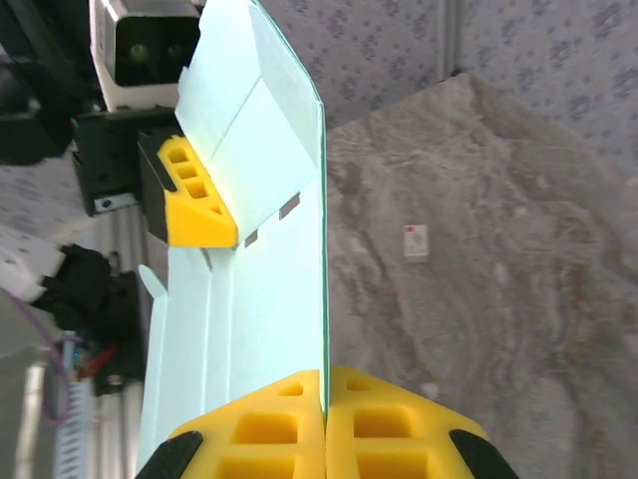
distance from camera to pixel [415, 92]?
Measured from the camera, pixel [415, 92] is 88.3 cm away.

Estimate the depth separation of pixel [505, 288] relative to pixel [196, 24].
Compared with pixel [196, 24], pixel [505, 288] is farther from the lens by 29.6 cm.

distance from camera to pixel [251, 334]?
The range from the camera to pixel [251, 334] is 16.5 cm.

